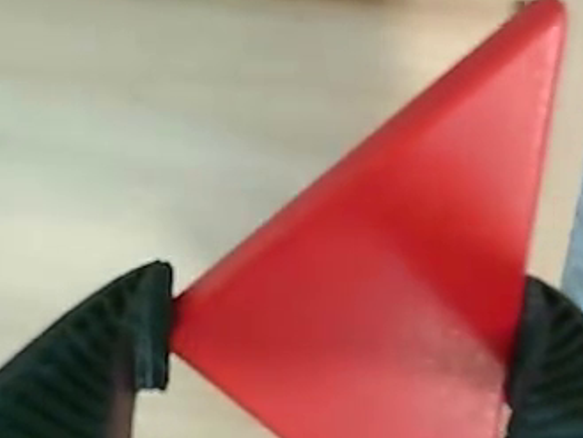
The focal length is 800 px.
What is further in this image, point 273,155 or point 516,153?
point 273,155

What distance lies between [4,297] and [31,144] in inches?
1.15

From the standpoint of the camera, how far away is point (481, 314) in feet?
0.38

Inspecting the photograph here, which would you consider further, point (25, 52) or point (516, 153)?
point (25, 52)

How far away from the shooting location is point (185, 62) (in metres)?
0.13

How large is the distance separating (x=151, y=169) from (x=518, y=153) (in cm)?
6.2

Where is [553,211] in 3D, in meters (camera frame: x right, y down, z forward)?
(0.043, -0.001, 0.133)

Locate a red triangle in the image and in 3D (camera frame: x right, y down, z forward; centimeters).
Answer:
(419,249), at (1.8, 0.4, 11.3)

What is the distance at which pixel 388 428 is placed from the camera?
12.4 centimetres

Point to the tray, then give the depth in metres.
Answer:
(31, 107), 0.135 metres

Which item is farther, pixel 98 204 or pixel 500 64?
pixel 98 204

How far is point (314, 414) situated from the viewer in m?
0.12

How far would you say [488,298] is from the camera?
0.12 m

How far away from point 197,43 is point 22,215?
0.04 metres

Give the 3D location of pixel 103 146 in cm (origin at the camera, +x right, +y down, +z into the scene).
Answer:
(-3.3, -1.3, 13.7)

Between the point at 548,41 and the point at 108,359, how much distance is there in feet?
0.24

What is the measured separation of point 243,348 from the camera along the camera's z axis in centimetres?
11.7

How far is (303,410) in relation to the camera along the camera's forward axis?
4.77 inches

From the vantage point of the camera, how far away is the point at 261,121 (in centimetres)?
13.6
